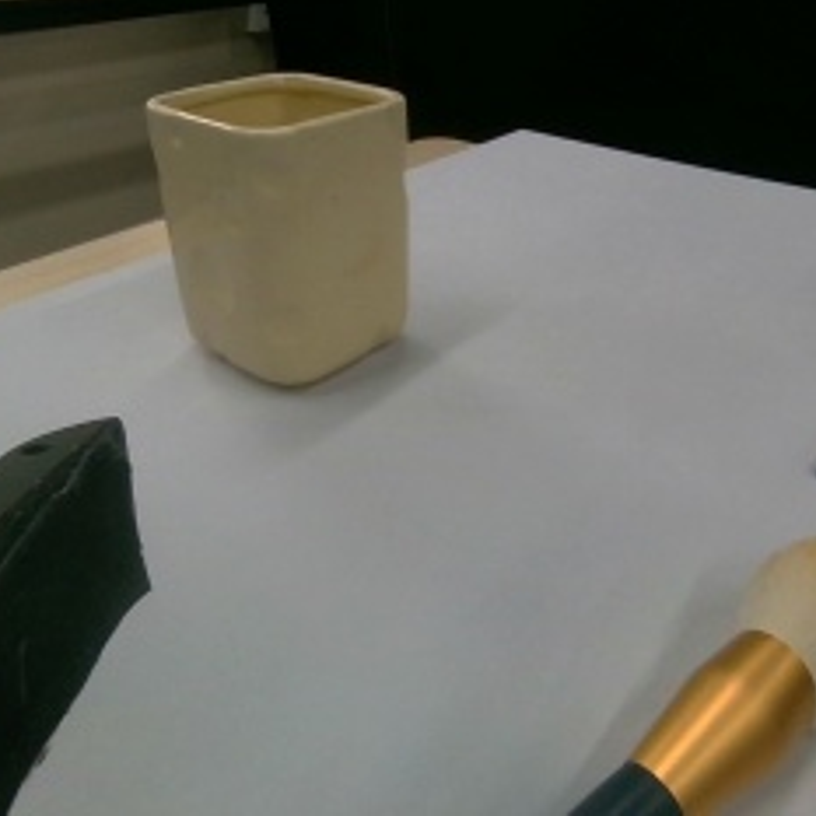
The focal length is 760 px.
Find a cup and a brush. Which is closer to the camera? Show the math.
Cup: pixel (281, 145), depth ≈ 26.0 cm
Brush: pixel (807, 670), depth ≈ 17.5 cm
Comparison: 17.5 < 26.0
Closer: brush
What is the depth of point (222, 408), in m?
0.311
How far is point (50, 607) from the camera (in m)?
0.073
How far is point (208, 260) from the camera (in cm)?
29.8
